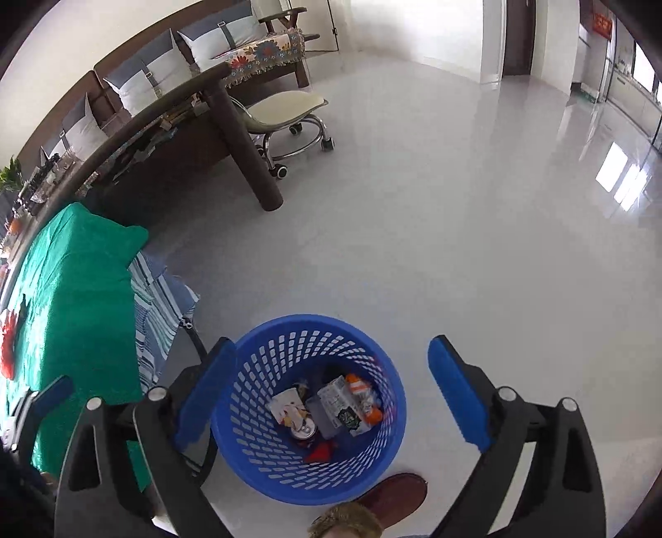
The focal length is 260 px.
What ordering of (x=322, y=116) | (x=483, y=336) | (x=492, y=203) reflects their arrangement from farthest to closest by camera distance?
(x=322, y=116)
(x=492, y=203)
(x=483, y=336)

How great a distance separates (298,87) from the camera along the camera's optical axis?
1.34m

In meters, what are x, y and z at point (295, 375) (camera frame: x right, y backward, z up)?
(-0.069, -0.478, -0.200)

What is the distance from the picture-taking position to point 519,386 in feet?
1.38

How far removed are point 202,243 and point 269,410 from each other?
0.60 metres

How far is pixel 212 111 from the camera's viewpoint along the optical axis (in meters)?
0.48

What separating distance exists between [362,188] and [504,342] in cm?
59.5

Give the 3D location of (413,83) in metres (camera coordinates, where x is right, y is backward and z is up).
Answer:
(0.508, -1.171, 1.166)

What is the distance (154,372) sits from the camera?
0.38 meters

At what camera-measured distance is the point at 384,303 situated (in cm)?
57.9

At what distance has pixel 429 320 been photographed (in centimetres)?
54.0

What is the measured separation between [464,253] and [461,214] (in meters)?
0.14

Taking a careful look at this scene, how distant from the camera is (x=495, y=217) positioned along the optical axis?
64.1 cm

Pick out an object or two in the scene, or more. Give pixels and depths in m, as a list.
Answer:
- dark desk leg (248, 152): 0.604 m
- wheeled stool (290, 119): 0.674 m

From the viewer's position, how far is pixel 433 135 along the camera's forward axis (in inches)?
34.01

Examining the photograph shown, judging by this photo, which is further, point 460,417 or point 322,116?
point 322,116

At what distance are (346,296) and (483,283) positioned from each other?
1.144 ft

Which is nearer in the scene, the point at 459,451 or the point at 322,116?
the point at 459,451
